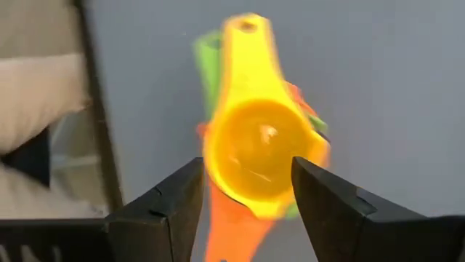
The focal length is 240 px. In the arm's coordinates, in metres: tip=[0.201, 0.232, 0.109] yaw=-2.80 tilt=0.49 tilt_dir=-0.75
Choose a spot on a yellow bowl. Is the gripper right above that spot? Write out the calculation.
Yellow bowl: at (253, 148)
Where the gripper would land: (267, 163)
Offset right in the picture ≈ -0.009 m
Offset up in the picture ≈ 0.010 m
Picture right, in the arm's axes = (cos(yaw), sin(yaw)) = (cos(-2.80), sin(-2.80)) = (-0.942, -0.335)
Picture up, in the arm's axes = (-sin(yaw), cos(yaw)) = (0.335, -0.942)
Move = offset right × picture right + offset up × picture up = -0.009 × (-0.942, -0.335) + 0.010 × (0.335, -0.942) = (0.012, -0.006) m
Target = tip + move = (0.201, 0.232) + (0.012, -0.006) = (0.213, 0.226) m
Distance to move = √(0.012² + (-0.006)²) = 0.013 m
Lined up (within 0.02 m)? 0.013 < 0.02, so yes
